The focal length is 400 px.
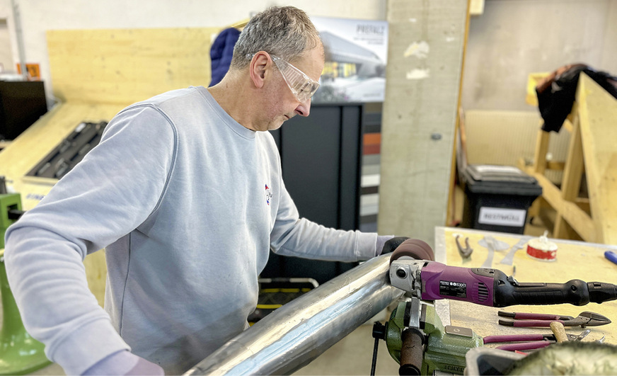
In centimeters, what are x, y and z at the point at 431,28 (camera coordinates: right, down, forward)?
(74, -96, 245)

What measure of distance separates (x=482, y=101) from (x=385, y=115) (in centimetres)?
333

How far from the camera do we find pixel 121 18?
2.88 metres

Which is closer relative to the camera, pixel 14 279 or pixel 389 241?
pixel 14 279

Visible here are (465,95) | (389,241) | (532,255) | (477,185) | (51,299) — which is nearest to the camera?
(51,299)

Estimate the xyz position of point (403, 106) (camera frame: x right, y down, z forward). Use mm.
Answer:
(612, -523, 2604)

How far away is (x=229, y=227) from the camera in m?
0.96

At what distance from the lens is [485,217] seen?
2547 millimetres

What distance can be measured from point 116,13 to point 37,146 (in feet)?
3.59

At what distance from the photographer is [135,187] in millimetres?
764

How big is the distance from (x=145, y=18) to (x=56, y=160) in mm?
1151

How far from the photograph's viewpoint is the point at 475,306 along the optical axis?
110 centimetres

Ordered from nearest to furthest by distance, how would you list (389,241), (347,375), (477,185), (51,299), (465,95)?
(51,299), (389,241), (347,375), (477,185), (465,95)

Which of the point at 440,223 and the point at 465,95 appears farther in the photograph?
the point at 465,95

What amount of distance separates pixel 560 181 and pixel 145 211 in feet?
18.5

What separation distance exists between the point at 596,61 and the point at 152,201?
5.81 metres

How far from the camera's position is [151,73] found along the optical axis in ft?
9.52

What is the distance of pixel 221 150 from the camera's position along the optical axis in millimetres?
944

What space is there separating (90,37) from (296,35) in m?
2.66

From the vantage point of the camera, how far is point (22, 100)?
2988 millimetres

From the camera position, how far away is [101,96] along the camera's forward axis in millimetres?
3055

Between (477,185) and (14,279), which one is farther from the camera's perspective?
(477,185)

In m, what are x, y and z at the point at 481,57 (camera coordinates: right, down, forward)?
(2.22, -1.68, 5.19)
